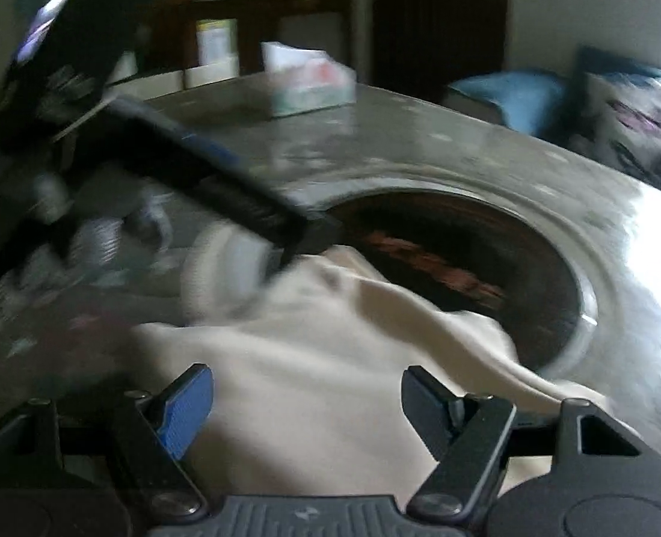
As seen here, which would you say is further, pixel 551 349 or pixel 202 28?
pixel 202 28

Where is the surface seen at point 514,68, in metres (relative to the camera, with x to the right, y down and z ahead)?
(0.863, -0.919, 1.798)

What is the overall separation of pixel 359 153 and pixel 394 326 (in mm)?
284

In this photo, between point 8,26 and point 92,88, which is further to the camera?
point 8,26

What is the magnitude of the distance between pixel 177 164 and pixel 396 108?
0.518 meters

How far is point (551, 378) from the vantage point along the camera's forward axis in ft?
0.746

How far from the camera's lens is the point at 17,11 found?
9.232ft

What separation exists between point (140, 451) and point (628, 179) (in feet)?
1.896

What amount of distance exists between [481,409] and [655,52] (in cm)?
198.3

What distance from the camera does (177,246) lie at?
324mm

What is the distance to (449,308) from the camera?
0.280 metres

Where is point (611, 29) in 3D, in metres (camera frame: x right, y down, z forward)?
(1.180, -0.982, 1.383)

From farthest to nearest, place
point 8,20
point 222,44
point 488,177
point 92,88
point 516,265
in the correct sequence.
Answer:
point 222,44 > point 8,20 > point 488,177 > point 516,265 > point 92,88

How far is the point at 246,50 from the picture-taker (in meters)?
2.906

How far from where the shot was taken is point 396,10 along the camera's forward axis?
2.275 metres

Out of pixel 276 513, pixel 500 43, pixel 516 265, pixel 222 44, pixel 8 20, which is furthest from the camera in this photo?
pixel 222 44

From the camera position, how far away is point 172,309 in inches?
10.59

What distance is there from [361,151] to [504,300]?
0.254 m

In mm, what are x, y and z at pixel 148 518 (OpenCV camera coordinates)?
(-24, 34, 51)

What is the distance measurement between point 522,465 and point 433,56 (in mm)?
2447

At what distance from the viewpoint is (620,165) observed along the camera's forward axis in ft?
3.760

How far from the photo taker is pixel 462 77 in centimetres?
213.2

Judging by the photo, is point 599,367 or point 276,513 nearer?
point 276,513
